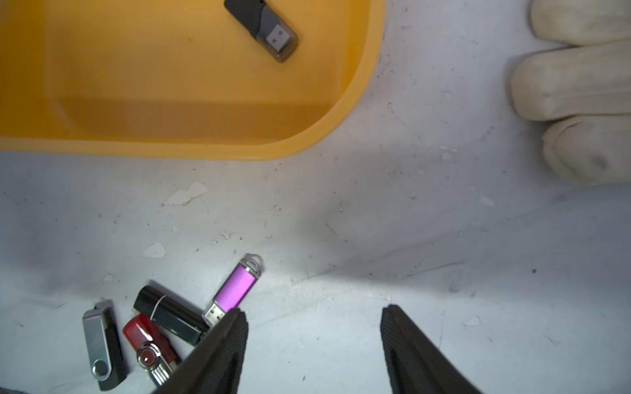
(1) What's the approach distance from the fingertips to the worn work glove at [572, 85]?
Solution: About 7.4 centimeters, forward only.
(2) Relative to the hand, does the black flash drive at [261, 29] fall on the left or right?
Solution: Confirmed: left.
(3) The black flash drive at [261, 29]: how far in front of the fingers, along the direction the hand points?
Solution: Roughly 10.9 centimeters ahead of the tips.
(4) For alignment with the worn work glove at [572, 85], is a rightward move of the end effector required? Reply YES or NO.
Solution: YES
